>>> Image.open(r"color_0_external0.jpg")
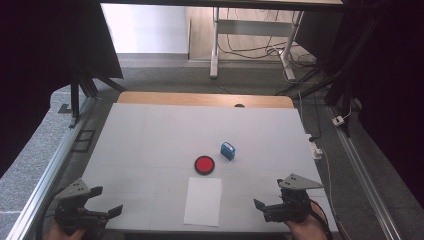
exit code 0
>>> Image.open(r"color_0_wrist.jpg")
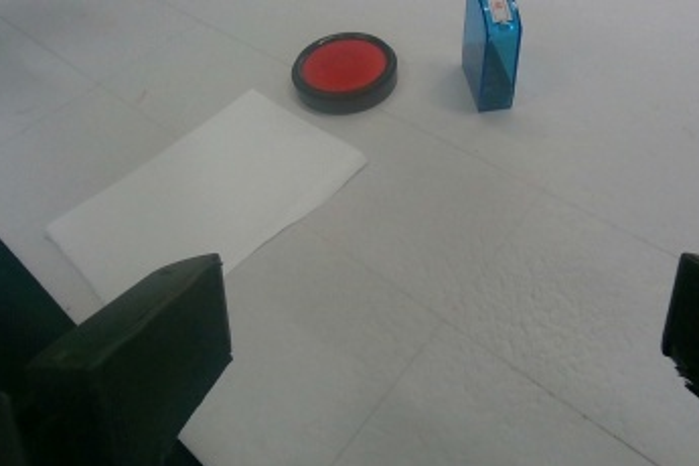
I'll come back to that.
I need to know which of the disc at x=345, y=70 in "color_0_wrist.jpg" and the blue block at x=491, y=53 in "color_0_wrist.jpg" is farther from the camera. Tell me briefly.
The disc is further away.
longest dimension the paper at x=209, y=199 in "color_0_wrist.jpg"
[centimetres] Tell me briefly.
My estimate is 15.1 centimeters.
